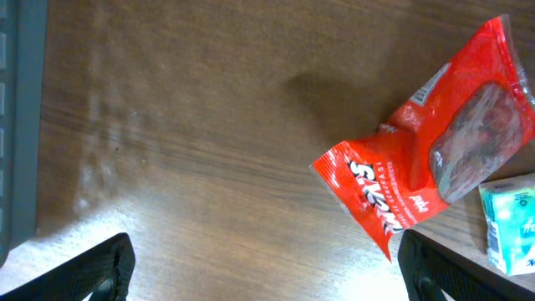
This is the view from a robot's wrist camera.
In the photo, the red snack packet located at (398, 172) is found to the right of the gripper.
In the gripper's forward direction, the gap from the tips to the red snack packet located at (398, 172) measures 9 centimetres.
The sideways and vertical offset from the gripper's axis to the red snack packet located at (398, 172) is 9 centimetres right and 2 centimetres down.
